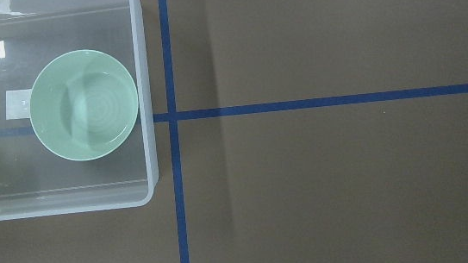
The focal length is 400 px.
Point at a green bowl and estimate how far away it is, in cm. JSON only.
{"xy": [84, 102], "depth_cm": 48.0}
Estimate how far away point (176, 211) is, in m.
0.46
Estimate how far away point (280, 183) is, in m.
0.46
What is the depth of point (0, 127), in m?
0.48
